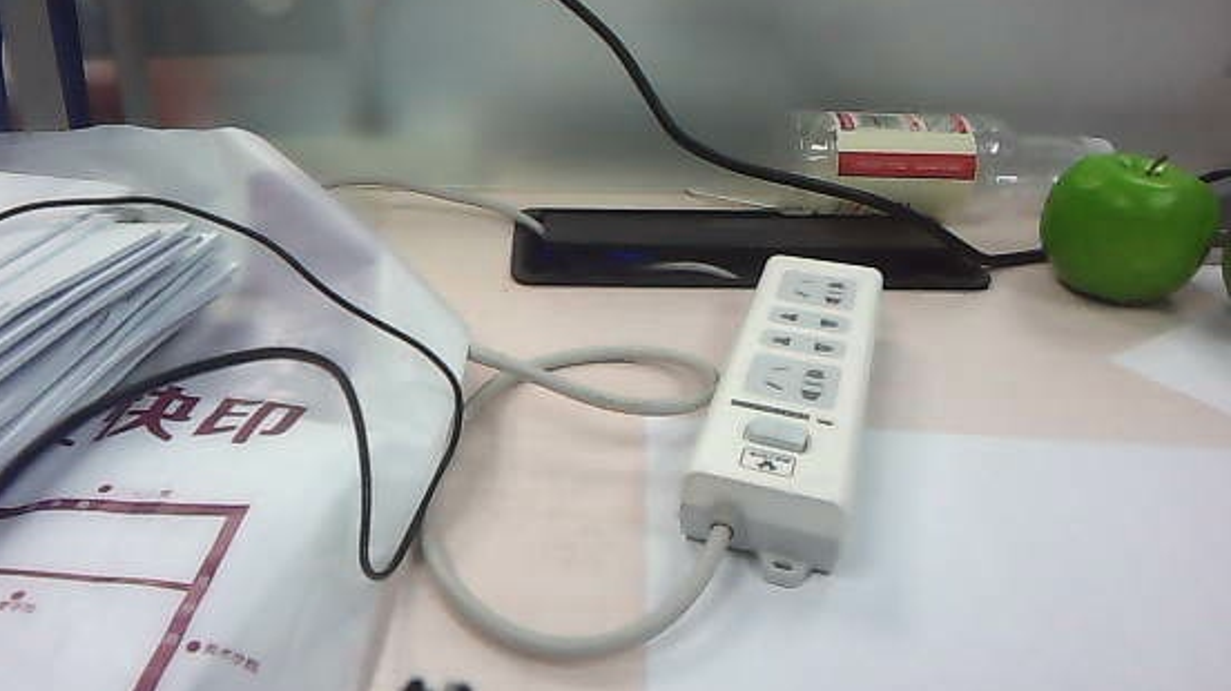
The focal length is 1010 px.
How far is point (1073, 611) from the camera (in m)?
0.337
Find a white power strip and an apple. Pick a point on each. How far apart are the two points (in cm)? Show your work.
White power strip: at (772, 469), depth ≈ 34.9 cm
Apple: at (1129, 219), depth ≈ 50.8 cm
Offset across the image ≈ 23.6 cm
Depth offset = 50.8 − 34.9 = 15.9 cm
Straight-line distance = √(offset across the image² + depth offset²) = √(23.6² + 15.9²) = 28.5 cm
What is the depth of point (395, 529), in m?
0.348
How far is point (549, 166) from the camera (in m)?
0.690
